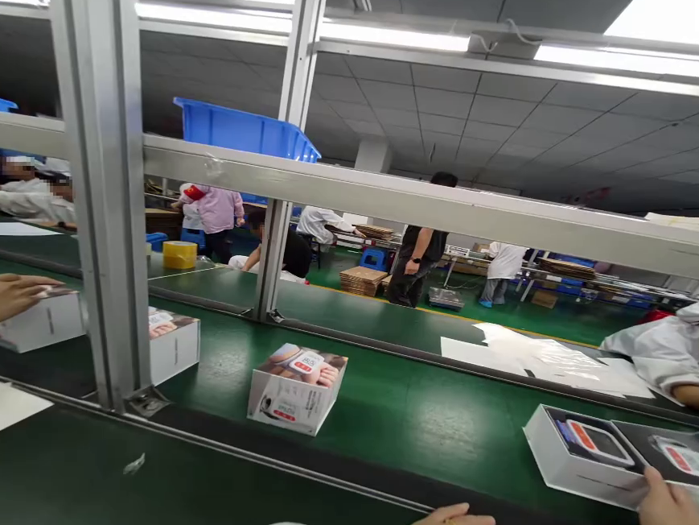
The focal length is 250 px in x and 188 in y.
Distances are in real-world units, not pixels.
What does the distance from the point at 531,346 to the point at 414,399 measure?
55.5 cm

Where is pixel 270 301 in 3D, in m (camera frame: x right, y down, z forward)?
(-0.215, 0.149, 0.768)

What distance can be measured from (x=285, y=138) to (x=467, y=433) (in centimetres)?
69.1

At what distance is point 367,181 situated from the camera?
0.263 m

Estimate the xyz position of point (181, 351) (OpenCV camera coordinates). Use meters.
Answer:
(-0.311, 0.227, 0.541)

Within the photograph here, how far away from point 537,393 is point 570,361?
0.982ft

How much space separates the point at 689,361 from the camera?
0.600m

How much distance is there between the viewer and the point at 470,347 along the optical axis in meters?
0.719

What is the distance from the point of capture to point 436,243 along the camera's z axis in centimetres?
167.1

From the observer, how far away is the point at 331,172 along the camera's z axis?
0.897 feet

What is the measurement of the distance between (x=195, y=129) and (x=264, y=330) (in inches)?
25.18

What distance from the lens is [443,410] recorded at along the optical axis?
18.43 inches

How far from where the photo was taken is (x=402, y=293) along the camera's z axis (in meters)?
1.803

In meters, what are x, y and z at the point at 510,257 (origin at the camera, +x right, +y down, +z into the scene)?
(2.132, -0.085, 3.042)

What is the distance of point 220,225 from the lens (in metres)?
3.233

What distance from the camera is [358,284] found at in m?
3.154
